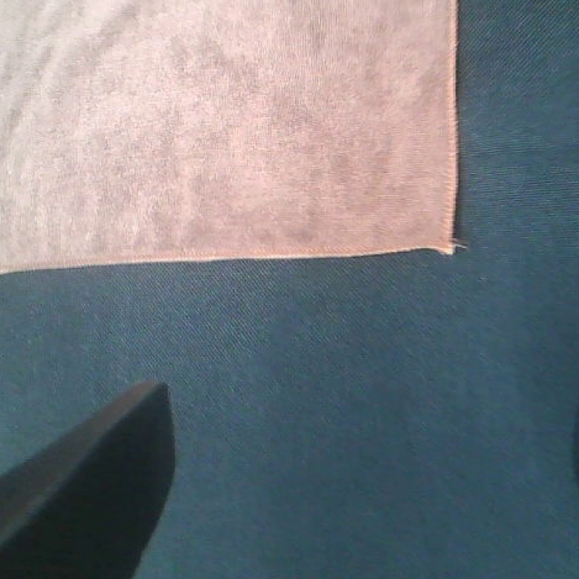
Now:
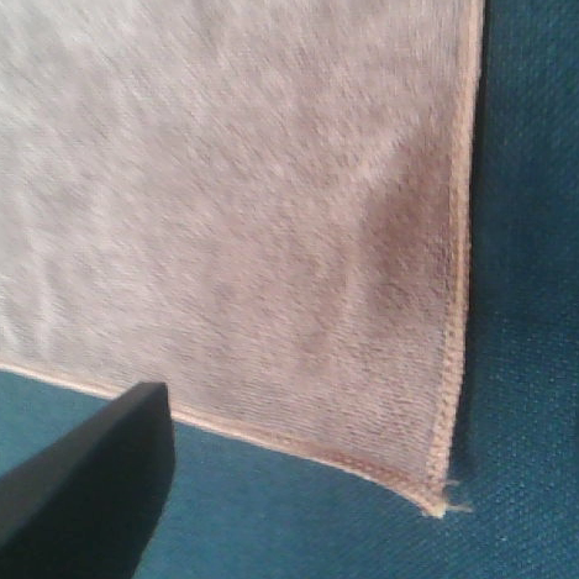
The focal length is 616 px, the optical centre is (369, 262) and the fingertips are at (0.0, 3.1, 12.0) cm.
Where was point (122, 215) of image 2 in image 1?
[252, 142]
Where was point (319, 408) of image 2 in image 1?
[373, 228]
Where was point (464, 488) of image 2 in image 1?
[462, 240]
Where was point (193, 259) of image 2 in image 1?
[297, 159]
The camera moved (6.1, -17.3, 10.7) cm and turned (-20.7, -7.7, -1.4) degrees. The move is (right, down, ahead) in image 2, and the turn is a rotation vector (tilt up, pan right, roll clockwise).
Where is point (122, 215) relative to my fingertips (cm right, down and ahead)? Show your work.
In image 1: (252, 142)
Lens distortion: small
Corrected for the turn = (252, 142) rotated by (20.7, 7.7, 1.4) degrees = (332, -117)
Disparity in y = -117 - 215 = -332 px
Pixels from centre = -117 - 262 = -379 px
Depth = (focal length * move down - pixels from centre * move ahead) / disparity = (616 * (-17.3) - (-379) * 10.7) / (-332) = (-10656.8 - (-4055.3)) / (-332) = -6601.5 / (-332) = 19.9 cm
Right of the camera = (x - centre x) * depth / focal length = (122 - 369) * 19.9 / 616 = -8.0 cm
Down from the camera = (y - centre y) * depth / focal length = (215 - 262) * 19.9 / 616 = -1.5 cm
From the fingertips = (right, down, depth) - fingertips = (-8.0, -1.5, 19.9) - (0.0, 3.1, 12.0) = (-8.0, -4.6, 7.9) cm
Would the fingertips close on that exact spot? no
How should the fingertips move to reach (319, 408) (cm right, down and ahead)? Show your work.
In image 1: (373, 228)
Lens distortion: small
Corrected for the turn = (373, 228) rotated by (20.7, 7.7, 1.4) degrees = (465, -11)
Disparity in y = -11 - 408 = -419 px
Pixels from centre = -11 - 262 = -273 px
Depth = (focal length * move down - pixels from centre * move ahead) / disparity = (616 * (-17.3) - (-273) * 10.7) / (-419) = (-10656.8 - (-2921.1)) / (-419) = -7735.7 / (-419) = 18.5 cm
Right of the camera = (x - centre x) * depth / focal length = (319 - 369) * 18.5 / 616 = -1.5 cm
Down from the camera = (y - centre y) * depth / focal length = (408 - 262) * 18.5 / 616 = 4.4 cm
From the fingertips = (right, down, depth) - fingertips = (-1.5, 4.4, 18.5) - (0.0, 3.1, 12.0) = (-1.5, 1.3, 6.5) cm
Would the fingertips close on that exact spot? no
